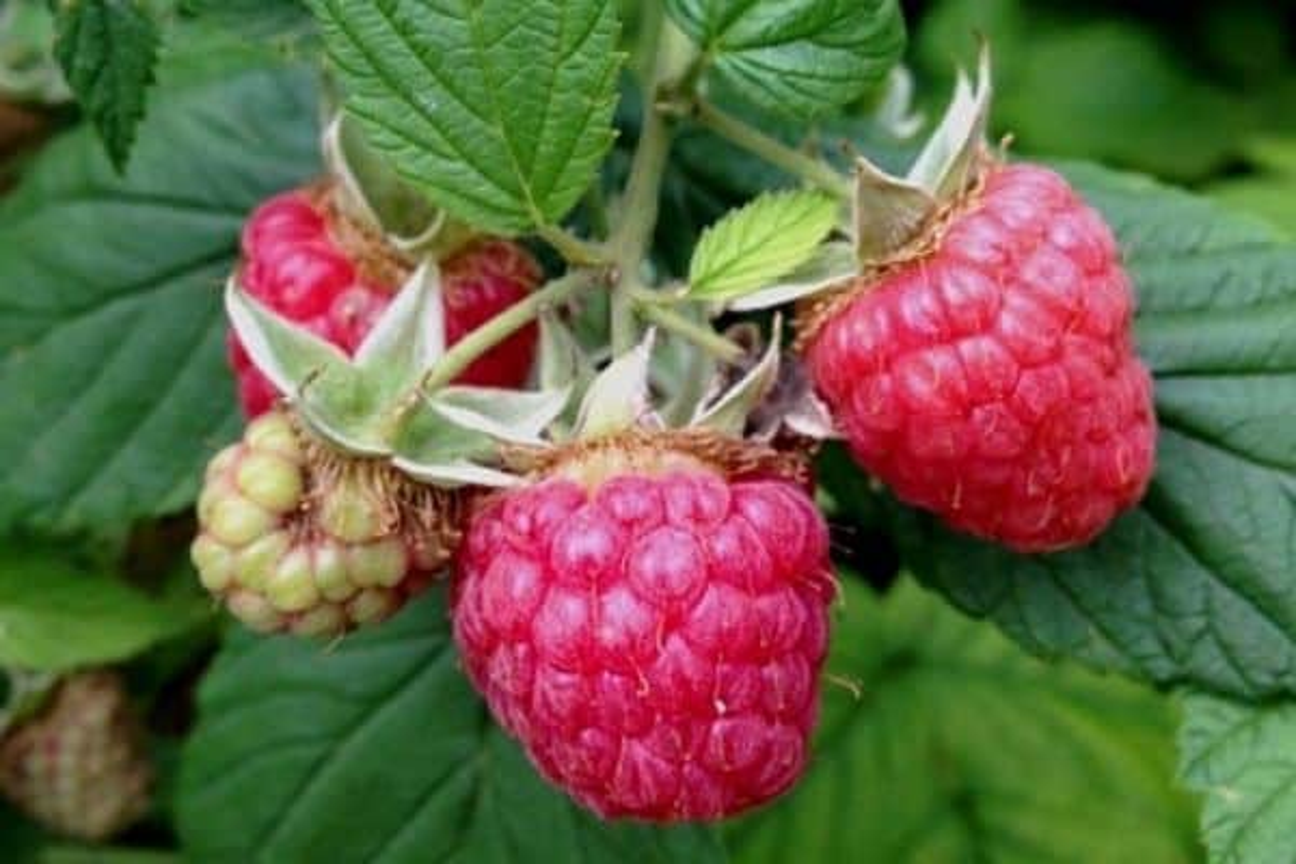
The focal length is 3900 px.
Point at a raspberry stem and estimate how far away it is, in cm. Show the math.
Location: (644, 173)
Edges: (614, 355), (657, 5)
Apparent size = √((657 − 614)² + (355 − 5)²) = 353 px
Real size ≈ 2.0 cm
Depth = focal length × real size ÷ apparent size = 3900 × 2.0 ÷ 353 = 22.1 cm
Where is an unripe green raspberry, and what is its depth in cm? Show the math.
Location: (314, 534)
Edges: (199, 513), (448, 558)
Apparent size = √((448 − 199)² + (558 − 513)²) = 253 px
Real size ≈ 1.4 cm
Depth = focal length × real size ÷ apparent size = 3900 × 1.4 ÷ 253 = 21.6 cm
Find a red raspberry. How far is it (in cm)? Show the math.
Location: (1001, 372)
Edges: (992, 169), (1018, 549)
Apparent size = √((1018 − 992)² + (549 − 169)²) = 381 px
Real size ≈ 2.1 cm
Depth = focal length × real size ÷ apparent size = 3900 × 2.1 ÷ 381 = 21.5 cm
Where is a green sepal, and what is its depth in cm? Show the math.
Location: (925, 178)
Edges: (858, 258), (988, 48)
Apparent size = √((988 − 858)² + (258 − 48)²) = 247 px
Real size ≈ 1.4 cm
Depth = focal length × real size ÷ apparent size = 3900 × 1.4 ÷ 247 = 22.1 cm
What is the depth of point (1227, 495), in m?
0.231
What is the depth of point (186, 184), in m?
0.263
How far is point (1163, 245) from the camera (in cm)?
24.2
